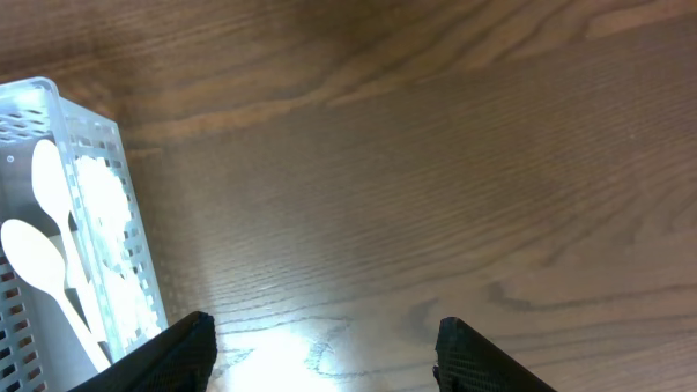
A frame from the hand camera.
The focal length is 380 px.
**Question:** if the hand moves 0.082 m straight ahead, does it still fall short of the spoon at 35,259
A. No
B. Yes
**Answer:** B.

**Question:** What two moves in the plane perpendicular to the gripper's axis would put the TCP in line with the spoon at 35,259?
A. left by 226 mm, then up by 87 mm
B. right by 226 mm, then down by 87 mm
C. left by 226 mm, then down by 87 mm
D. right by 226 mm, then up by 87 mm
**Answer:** C.

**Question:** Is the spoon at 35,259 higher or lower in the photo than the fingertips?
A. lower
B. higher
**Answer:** B.

